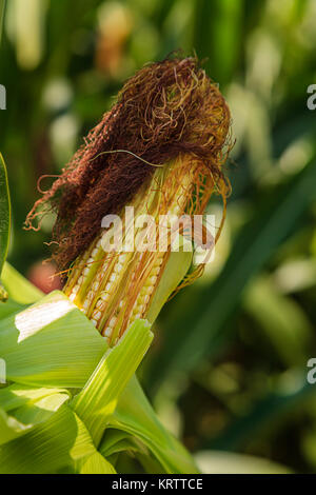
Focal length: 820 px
Query: the depth at the corn cob (cm)? Use a full sentence.
Result: Looking through the camera, the corn cob is about 40.8 centimetres away.
Query: How far off is pixel (171, 268) from whoever took this picture (cm)? Use a full sentence.
Result: Pixel (171, 268) lies at roughly 42.9 centimetres from the camera.
Query: camera to the ear of corn distance pls
[cm] Use a full sentence.
Result: Relative to the camera, the ear of corn sits at a depth of 41.5 centimetres.
Query: Depth of pixel (92, 256) from the viewer (cm)? Use a full sentence.
Result: The distance between the lens and pixel (92, 256) is 42.2 centimetres.
Query: I'm checking: pixel (168, 266) further than 62 centimetres from the camera? Reply YES or NO.
Result: NO
Query: Measure the straight-line distance from the ear of corn at pixel (140, 271) to the corn cob at pixel (144, 178). [cm] Use a full sentence.
Result: A straight line from the ear of corn at pixel (140, 271) to the corn cob at pixel (144, 178) would be 4.7 centimetres long.
Query: camera to pixel (206, 134) distance pls
[cm] Use a full sentence.
Result: The estimated depth of pixel (206, 134) from the camera is 40.9 centimetres.
